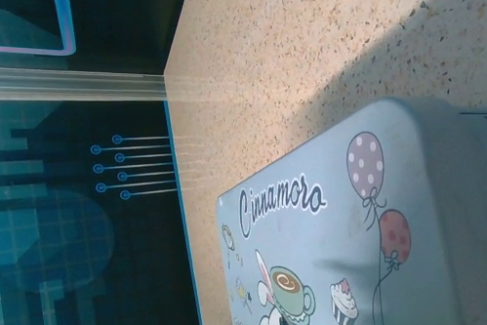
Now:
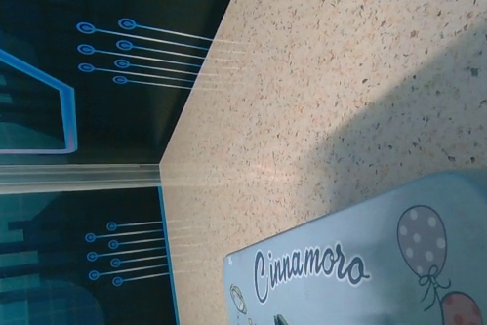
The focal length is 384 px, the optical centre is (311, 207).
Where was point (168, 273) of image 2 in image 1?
[176, 189]
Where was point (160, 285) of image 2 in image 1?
[168, 201]
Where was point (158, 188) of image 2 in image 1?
[164, 103]
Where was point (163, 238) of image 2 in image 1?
[170, 154]
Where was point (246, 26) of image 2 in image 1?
out of view
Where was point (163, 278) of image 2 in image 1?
[171, 194]
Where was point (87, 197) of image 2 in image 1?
[90, 108]
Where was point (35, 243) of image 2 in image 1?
[40, 152]
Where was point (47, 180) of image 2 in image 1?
[47, 86]
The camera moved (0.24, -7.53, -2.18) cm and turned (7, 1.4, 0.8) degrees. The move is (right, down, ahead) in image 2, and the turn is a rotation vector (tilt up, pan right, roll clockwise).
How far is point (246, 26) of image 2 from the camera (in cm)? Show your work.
Match in image 1: out of view, so can't triangulate
Depth ≈ 35.1 cm
